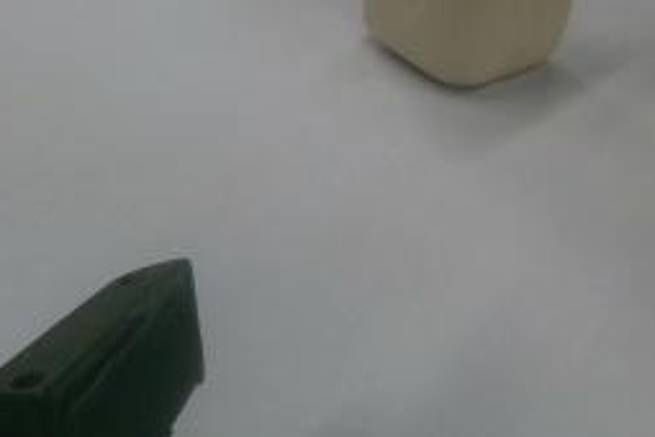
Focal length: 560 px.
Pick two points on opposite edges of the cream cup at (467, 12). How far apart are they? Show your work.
True size ≈ 9.5 cm
Edge pixels: (363, 12), (568, 12)
Size in pixels = 568 − 363 = 205 px
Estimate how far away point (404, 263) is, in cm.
17.7
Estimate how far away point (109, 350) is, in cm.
6.6
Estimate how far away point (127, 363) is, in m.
0.069
